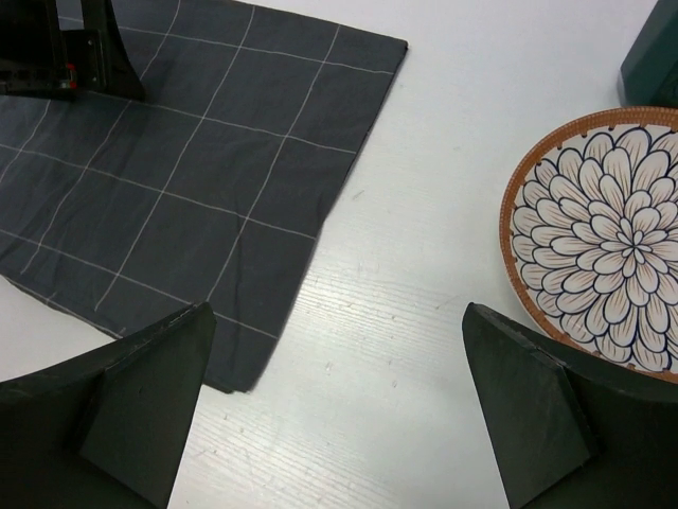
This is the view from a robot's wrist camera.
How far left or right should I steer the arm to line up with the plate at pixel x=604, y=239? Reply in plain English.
For the plate at pixel x=604, y=239: 203 millimeters to the right.
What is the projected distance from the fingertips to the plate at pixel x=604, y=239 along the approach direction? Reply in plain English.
133 millimeters from the fingertips.
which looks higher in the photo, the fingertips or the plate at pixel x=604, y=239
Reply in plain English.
In the photo, the plate at pixel x=604, y=239 appears higher than the fingertips.
